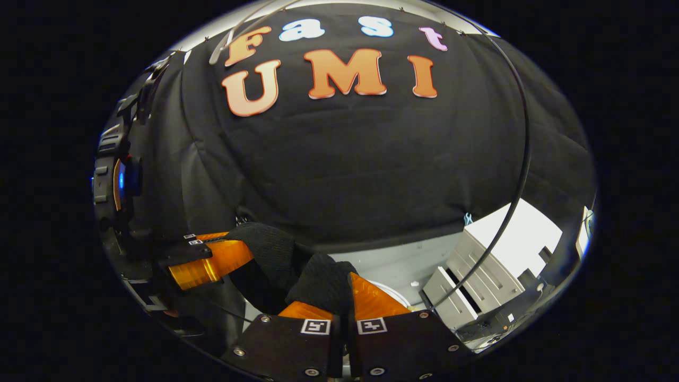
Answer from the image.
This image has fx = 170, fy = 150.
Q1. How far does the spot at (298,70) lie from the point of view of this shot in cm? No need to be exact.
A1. About 58 cm.

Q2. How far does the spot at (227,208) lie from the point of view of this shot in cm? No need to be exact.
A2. About 84 cm.

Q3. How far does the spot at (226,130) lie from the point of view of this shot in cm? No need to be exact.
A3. About 68 cm.

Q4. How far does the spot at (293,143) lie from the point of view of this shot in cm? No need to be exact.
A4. About 77 cm.

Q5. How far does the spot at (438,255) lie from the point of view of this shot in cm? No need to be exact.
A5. About 104 cm.

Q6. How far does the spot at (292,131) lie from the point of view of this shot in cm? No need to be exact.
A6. About 74 cm.

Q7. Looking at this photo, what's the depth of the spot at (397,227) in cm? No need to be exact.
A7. About 116 cm.

